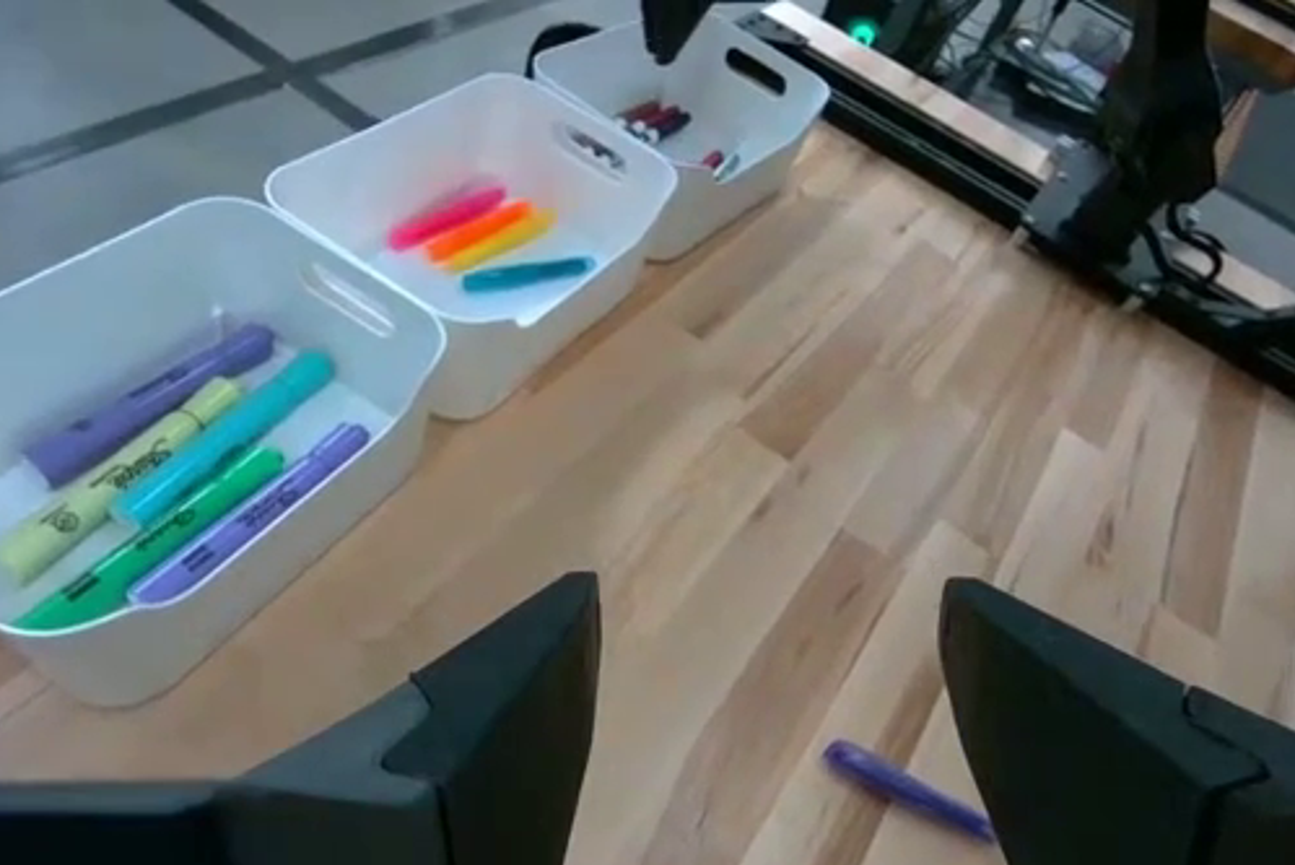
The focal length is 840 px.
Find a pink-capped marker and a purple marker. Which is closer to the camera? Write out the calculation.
Pink-capped marker: pixel (471, 203), depth: about 53.0 cm
Purple marker: pixel (89, 440), depth: about 35.7 cm
Compare the depths: 35.7 < 53.0
Answer: purple marker
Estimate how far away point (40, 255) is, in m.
1.457
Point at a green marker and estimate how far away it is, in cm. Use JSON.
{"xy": [211, 505], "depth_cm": 35.5}
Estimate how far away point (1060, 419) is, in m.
0.581
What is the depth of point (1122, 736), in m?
0.069
